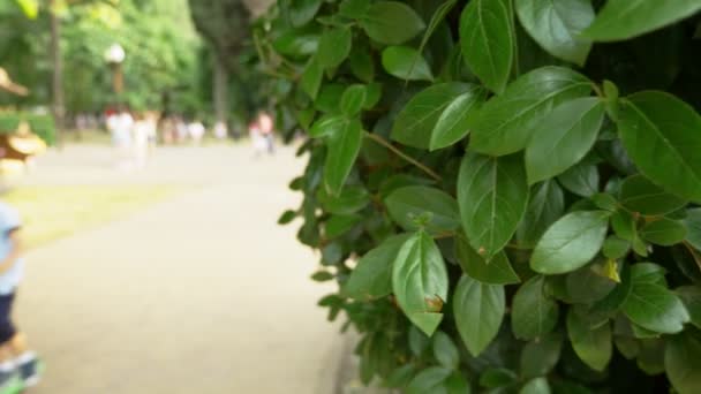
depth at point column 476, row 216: 44.9 cm
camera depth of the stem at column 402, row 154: 47.1 cm
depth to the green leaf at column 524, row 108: 44.3 cm
